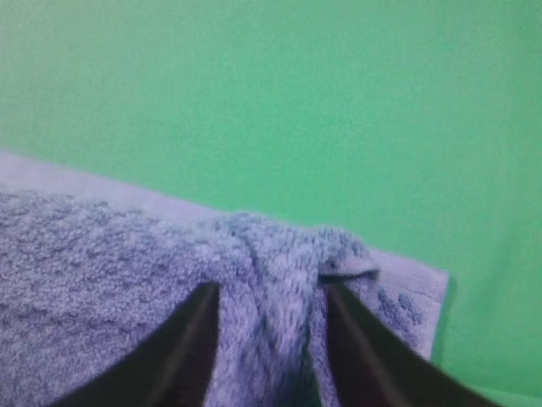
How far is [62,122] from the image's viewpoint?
0.256 m

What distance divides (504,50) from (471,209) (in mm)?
89

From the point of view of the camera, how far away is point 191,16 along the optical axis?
0.273 metres

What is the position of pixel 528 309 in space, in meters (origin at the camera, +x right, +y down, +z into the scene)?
(0.130, 0.044, 0.253)

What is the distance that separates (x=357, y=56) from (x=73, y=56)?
147 millimetres

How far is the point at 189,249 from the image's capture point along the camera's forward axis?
0.224m

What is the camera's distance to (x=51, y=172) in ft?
0.793

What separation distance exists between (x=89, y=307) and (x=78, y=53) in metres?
0.132

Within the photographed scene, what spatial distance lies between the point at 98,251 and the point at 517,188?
0.206 metres

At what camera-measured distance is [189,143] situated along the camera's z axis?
0.838 feet

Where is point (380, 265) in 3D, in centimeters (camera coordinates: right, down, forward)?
(5.7, 2.3, 24.7)

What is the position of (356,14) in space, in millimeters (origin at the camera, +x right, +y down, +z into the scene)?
(51, -108, 276)

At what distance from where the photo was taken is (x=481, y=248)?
0.256 metres

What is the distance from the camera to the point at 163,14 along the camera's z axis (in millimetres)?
273

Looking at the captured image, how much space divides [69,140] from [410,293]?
18.1cm

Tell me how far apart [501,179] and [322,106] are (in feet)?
0.322

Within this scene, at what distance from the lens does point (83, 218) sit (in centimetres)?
22.5

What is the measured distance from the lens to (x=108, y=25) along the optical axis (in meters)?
0.271
